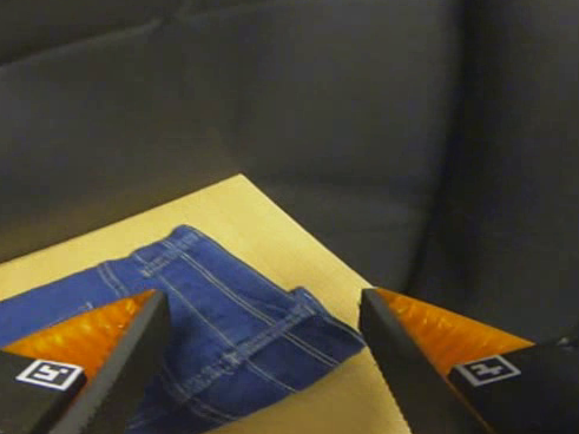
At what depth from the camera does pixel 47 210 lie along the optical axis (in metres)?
0.299

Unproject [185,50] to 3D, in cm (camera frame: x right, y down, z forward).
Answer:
(-8.0, -14.5, 25.6)

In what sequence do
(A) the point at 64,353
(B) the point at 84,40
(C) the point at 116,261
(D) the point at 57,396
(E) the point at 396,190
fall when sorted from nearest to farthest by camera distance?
(D) the point at 57,396, (A) the point at 64,353, (B) the point at 84,40, (C) the point at 116,261, (E) the point at 396,190

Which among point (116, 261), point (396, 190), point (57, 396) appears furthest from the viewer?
point (396, 190)

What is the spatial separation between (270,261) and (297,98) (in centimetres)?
18.3

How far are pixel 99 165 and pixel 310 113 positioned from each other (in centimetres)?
22.4

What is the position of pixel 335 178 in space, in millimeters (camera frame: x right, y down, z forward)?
(60, -55, 482)

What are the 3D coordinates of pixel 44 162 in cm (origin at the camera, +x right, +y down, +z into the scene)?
(-20.0, -4.3, 25.8)

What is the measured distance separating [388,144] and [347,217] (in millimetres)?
133

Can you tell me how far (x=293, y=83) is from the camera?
0.341 metres

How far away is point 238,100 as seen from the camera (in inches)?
12.72

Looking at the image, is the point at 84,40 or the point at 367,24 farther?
the point at 367,24

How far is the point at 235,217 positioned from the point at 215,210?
2.4 cm

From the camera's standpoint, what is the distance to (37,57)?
0.192 meters

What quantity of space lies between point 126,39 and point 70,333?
8.92 inches

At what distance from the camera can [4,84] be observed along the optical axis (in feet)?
0.624

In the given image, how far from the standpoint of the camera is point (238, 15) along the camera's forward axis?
256mm

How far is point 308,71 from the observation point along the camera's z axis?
33.9 cm

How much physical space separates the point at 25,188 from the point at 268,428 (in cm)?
28.2

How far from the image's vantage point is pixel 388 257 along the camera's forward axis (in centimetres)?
61.2

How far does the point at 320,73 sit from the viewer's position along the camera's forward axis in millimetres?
349

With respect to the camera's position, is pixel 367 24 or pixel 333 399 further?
pixel 367 24

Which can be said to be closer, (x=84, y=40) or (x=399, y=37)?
(x=84, y=40)
